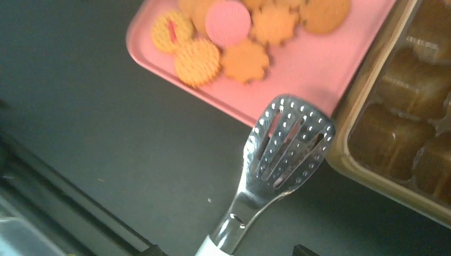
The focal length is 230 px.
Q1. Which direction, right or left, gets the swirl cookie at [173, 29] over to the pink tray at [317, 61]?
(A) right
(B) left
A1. (A) right

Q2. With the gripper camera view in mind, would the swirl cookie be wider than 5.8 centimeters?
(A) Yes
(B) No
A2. (B) No

